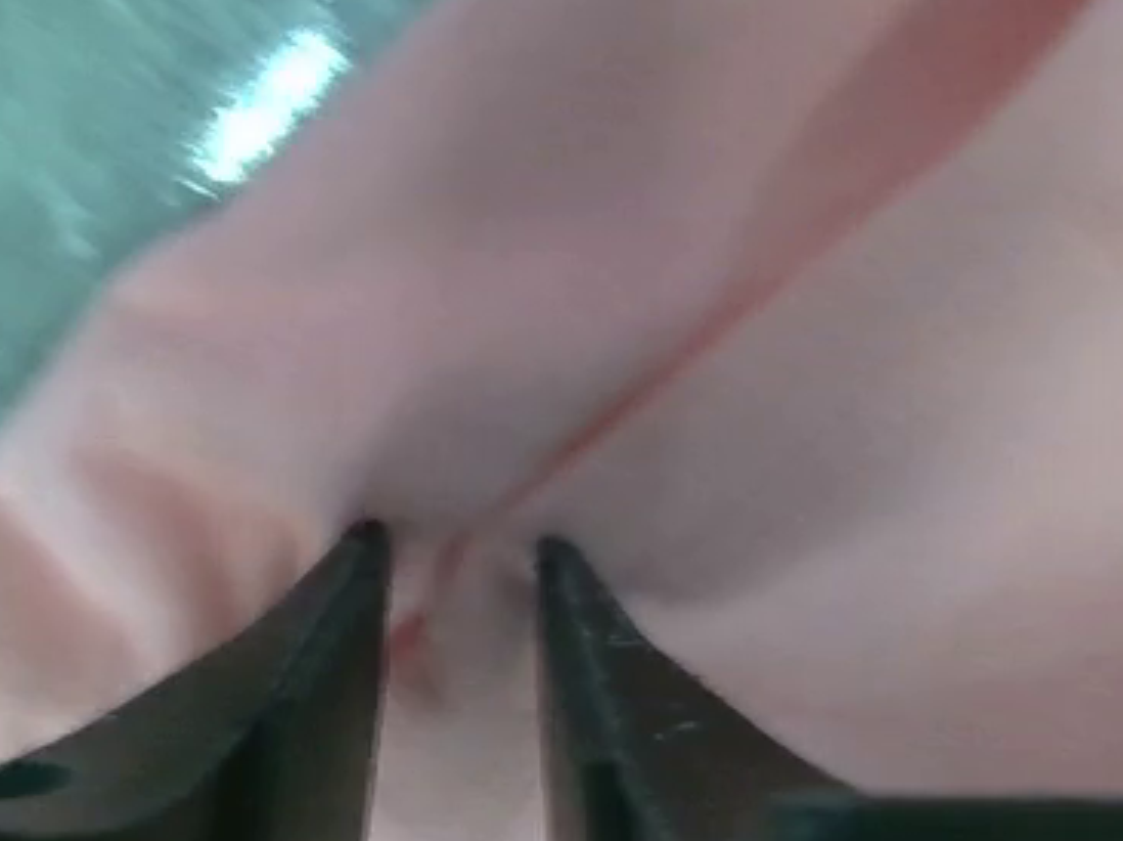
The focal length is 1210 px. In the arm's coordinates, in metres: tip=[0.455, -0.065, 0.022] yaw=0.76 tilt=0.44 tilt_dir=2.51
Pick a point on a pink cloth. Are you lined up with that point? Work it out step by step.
Pink cloth: pixel (925, 213)
Where the gripper would land: (460, 564)
Offset right in the picture ≈ 0.051 m
Offset up in the picture ≈ 0.045 m
Picture right, in the arm's axes = (cos(yaw), sin(yaw)) = (cos(0.76), sin(0.76)) = (0.725, 0.689)
Picture up, in the arm's axes = (-sin(yaw), cos(yaw)) = (-0.689, 0.725)
Move = offset right × picture right + offset up × picture up = 0.051 × (0.725, 0.689) + 0.045 × (-0.689, 0.725) = (0.006, 0.068) m
Target = tip + move = (0.455, -0.065) + (0.006, 0.068) = (0.461, 0.003) m
Length of the move = √(0.006² + 0.068²) = 0.068 m
Lined up (within 0.02 m)? 0.068 ≥ 0.02, so no
